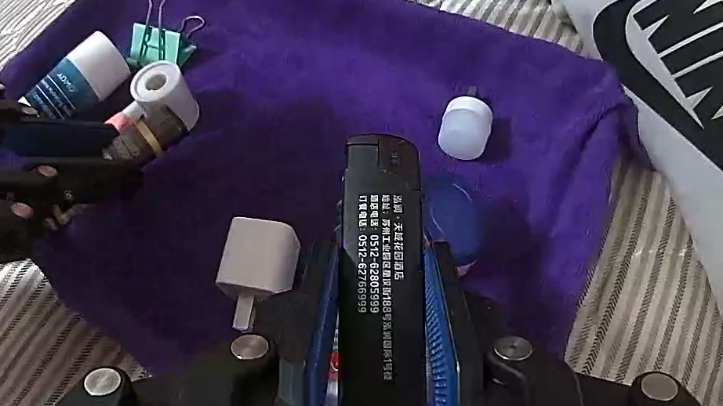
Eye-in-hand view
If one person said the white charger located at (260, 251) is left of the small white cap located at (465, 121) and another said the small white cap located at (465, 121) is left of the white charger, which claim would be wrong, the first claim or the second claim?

the second claim

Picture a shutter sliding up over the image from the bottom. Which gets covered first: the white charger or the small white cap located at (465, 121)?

the white charger

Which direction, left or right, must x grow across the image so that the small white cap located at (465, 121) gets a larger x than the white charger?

right

